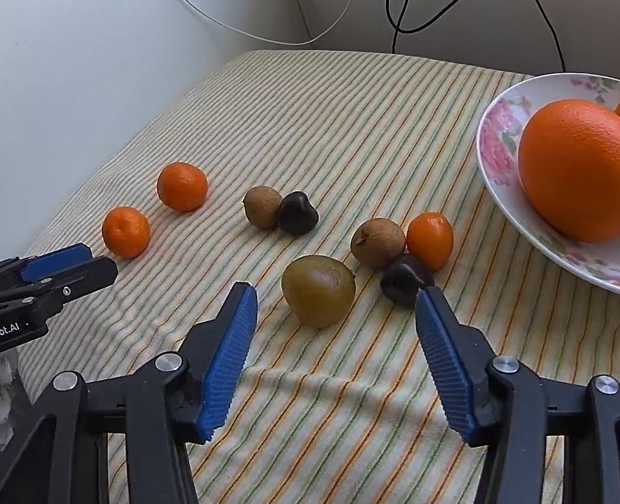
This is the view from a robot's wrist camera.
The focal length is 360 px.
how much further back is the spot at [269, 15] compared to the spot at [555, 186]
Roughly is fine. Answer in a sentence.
The depth of the spot at [269, 15] exceeds that of the spot at [555, 186] by 340 mm.
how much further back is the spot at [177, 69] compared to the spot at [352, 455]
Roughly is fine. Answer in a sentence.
The depth of the spot at [177, 69] exceeds that of the spot at [352, 455] by 267 mm.
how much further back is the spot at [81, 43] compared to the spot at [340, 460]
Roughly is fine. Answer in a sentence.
The depth of the spot at [81, 43] exceeds that of the spot at [340, 460] by 158 mm.
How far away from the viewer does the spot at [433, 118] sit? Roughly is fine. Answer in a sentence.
From the lens, the spot at [433, 118] is about 248 mm away.
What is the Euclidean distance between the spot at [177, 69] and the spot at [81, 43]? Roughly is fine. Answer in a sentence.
A straight line from the spot at [177, 69] to the spot at [81, 43] would be 138 mm long.
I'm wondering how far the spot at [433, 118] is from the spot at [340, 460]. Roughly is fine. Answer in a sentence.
As the crow flies, the spot at [340, 460] to the spot at [433, 118] is 234 mm.
